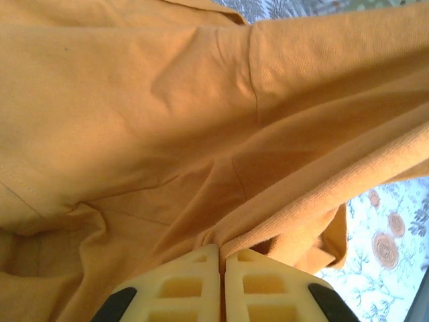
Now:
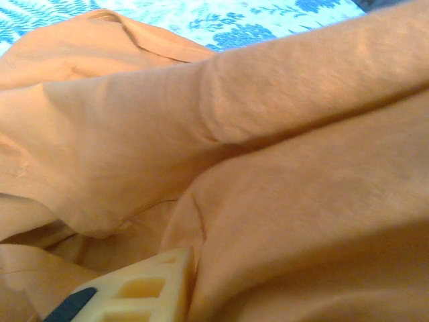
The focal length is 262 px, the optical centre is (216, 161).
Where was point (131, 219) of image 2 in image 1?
[87, 197]
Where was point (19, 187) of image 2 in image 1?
out of view
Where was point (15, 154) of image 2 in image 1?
out of view
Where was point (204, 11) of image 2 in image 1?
out of view
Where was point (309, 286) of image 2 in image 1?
on the gripper
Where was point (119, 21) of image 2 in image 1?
out of view
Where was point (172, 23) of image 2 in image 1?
out of view
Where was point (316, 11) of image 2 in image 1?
out of view
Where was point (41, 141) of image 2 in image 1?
out of view
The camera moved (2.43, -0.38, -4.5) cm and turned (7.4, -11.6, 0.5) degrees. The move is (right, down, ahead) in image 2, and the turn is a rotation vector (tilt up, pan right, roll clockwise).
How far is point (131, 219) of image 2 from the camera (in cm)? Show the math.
Same point in image 1: (87, 197)
Lens distortion: small
Without the rotation = (87, 197) rotated by (-7.4, 11.6, -0.5) degrees = (146, 229)
Parallax in x = 146 - 131 = 15 px
Pixels from centre = 146 - 216 = -70 px
Depth = (focal length · move right - pixels from centre · move ahead) / parallax = (262 · 2.43 - (-70) · (-4.5)) / 15 = (636.66 - 315) / 15 = 321.66 / 15 = 21.4 cm
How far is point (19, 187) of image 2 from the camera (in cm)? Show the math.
Same point in image 1: out of view, so can't triangulate
Depth by eye ≈ 19.3 cm
